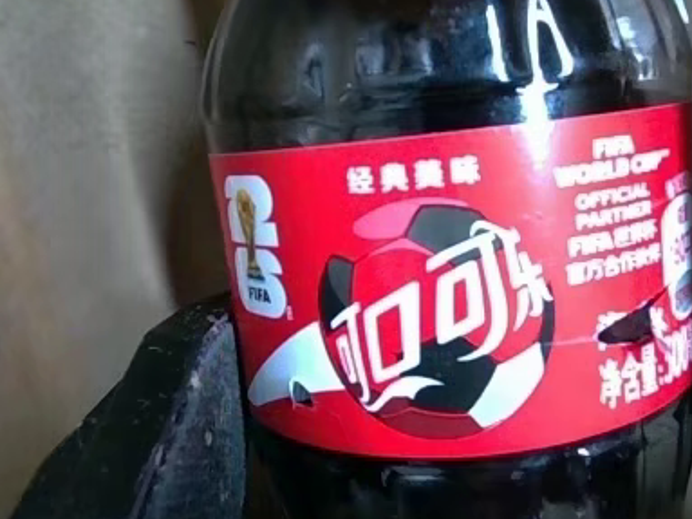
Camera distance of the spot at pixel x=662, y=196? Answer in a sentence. The camera is 7.2 centimetres from the spot at pixel x=662, y=196.
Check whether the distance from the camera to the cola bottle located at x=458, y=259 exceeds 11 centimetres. No
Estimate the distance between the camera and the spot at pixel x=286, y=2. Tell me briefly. 7.7 centimetres, roughly.
